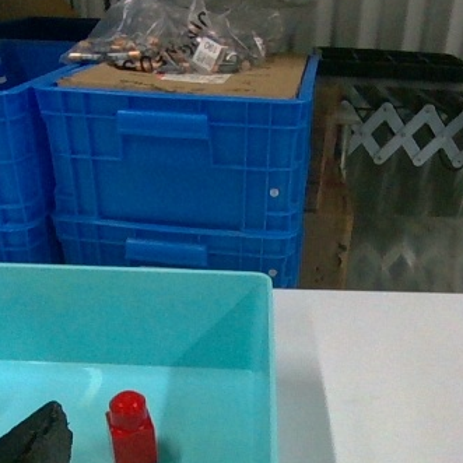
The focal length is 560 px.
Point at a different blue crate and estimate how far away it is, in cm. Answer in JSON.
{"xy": [165, 158], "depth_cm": 65.5}
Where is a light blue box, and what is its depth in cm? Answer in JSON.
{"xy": [16, 337], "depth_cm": 50.9}
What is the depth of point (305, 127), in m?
0.647
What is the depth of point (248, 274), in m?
0.474
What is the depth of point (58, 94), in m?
0.632
